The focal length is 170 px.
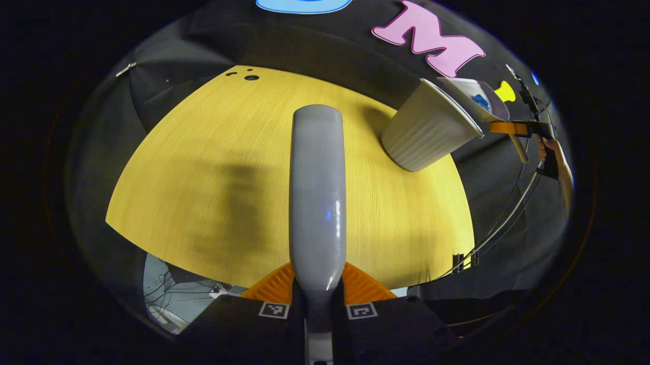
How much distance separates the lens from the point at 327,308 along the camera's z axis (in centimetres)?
8.3

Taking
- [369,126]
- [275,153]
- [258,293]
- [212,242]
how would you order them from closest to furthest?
1. [258,293]
2. [212,242]
3. [275,153]
4. [369,126]

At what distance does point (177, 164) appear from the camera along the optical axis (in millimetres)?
244

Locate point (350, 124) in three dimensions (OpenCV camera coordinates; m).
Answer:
(0.075, -0.192, 0.464)

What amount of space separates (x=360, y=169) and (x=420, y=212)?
0.218 meters

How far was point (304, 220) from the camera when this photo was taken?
0.330 feet

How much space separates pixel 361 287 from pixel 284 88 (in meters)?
0.586

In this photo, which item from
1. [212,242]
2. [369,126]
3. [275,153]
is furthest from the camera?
[369,126]

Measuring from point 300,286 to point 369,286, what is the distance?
4.6 cm

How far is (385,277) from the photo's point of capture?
283 mm

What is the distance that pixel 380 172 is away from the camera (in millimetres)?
413

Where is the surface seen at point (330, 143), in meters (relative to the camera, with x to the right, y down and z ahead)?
(0.004, -0.031, 0.114)

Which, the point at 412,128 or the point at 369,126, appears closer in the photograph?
the point at 412,128

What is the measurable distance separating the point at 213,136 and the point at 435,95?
49.9 cm

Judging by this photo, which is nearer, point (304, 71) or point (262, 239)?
point (262, 239)

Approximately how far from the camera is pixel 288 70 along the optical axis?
1.690 ft

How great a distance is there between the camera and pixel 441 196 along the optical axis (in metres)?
0.475

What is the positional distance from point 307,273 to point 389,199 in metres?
0.333

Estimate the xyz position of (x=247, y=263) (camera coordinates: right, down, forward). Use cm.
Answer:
(-12.2, 14.7, 22.0)

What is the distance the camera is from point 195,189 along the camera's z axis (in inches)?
9.50

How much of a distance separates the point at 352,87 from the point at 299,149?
2.055 ft

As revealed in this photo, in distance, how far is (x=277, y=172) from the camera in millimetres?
315

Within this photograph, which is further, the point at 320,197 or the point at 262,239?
the point at 262,239
